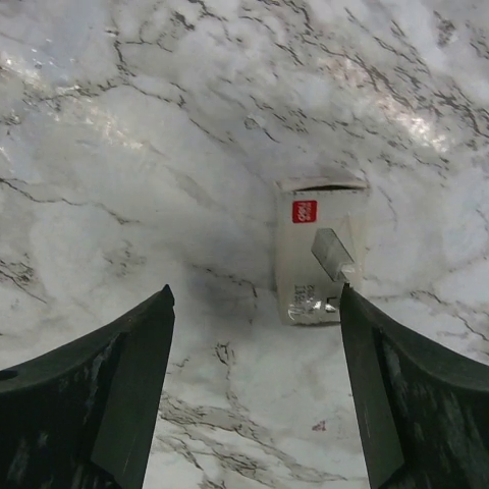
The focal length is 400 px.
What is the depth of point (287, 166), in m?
0.146
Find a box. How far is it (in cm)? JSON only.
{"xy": [321, 211], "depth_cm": 14.1}
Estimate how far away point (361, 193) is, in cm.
14.6
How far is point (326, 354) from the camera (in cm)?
18.6
